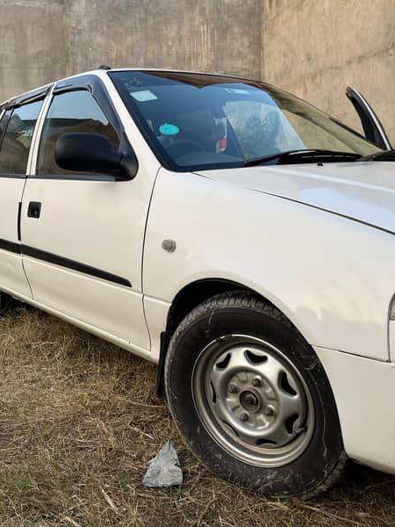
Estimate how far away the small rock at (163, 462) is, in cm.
206.8
